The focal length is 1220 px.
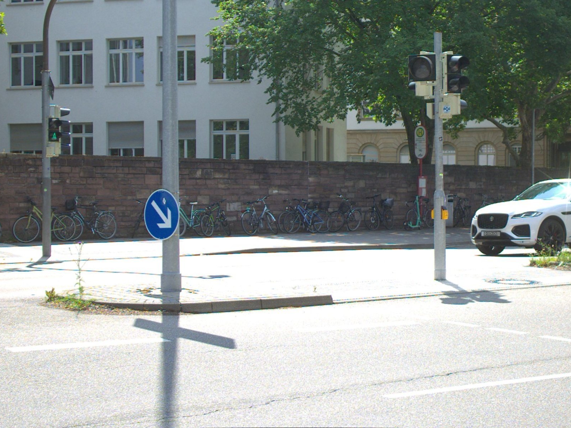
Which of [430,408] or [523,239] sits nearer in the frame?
[430,408]

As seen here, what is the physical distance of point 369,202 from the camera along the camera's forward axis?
4059cm

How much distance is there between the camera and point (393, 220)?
41.1 metres

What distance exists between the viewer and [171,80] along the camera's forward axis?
51.2 meters

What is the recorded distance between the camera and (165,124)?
5099cm

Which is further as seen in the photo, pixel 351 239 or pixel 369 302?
pixel 351 239

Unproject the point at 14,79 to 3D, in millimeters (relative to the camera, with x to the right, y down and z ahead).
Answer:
(-11764, -5786, 53029)

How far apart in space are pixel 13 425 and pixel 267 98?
42503 millimetres

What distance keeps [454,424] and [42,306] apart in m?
7.38

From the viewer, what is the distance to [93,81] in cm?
5210

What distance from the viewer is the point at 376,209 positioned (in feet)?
134

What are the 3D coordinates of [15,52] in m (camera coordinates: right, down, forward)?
(-11.69, -6.94, 52.91)

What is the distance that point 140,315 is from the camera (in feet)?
42.9

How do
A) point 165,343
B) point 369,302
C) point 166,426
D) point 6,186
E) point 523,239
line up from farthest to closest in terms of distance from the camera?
1. point 6,186
2. point 523,239
3. point 369,302
4. point 165,343
5. point 166,426

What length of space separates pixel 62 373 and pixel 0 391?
87cm

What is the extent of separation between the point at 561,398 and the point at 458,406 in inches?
34.8

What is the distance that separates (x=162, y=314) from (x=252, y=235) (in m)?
23.3

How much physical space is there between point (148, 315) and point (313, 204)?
25.7 meters

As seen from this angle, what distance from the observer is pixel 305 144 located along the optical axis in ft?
166

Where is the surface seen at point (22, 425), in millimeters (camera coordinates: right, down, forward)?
(-1617, 1292, 7537)

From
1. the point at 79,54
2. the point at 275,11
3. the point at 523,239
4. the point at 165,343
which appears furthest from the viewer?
the point at 79,54

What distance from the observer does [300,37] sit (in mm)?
38823

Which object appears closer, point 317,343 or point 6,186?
point 317,343
